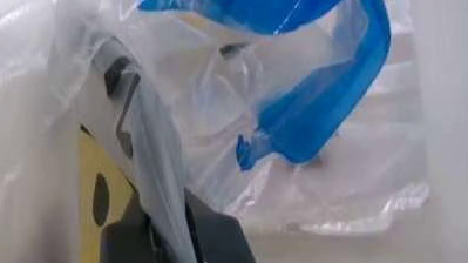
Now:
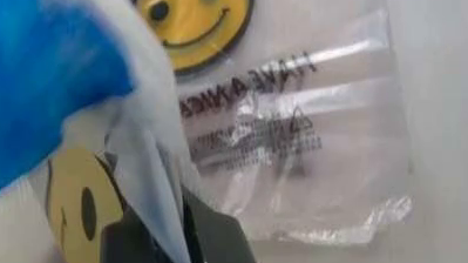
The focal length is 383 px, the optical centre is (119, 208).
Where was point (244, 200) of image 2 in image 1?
[257, 191]
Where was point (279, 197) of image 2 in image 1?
[294, 187]
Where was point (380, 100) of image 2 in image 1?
[400, 86]
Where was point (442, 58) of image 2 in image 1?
[457, 51]
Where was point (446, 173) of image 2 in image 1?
[456, 167]
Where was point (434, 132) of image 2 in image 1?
[446, 125]
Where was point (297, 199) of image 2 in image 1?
[312, 188]
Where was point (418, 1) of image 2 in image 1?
out of view
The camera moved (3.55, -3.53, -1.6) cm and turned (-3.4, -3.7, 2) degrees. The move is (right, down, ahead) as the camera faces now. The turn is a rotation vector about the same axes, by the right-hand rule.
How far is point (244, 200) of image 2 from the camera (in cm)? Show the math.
Match in image 1: (257, 191)
Lens distortion: small
Corrected for the turn = (257, 191) rotated by (3.4, 3.7, -2) degrees = (285, 162)
Disparity in x = 285 - 244 = 41 px
Pixels from centre = 285 - 119 = 166 px
Depth = (focal length × move right - pixels from centre × move ahead) / disparity = (383 × 3.55 - 166 × (-1.6)) / 41 = (1359.65 - (-265.6)) / 41 = 1625.25 / 41 = 39.6 cm
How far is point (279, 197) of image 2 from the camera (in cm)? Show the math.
Match in image 1: (294, 187)
Lens distortion: small, but non-square pixels can throw off triangulation
Depth ≈ 37.3 cm
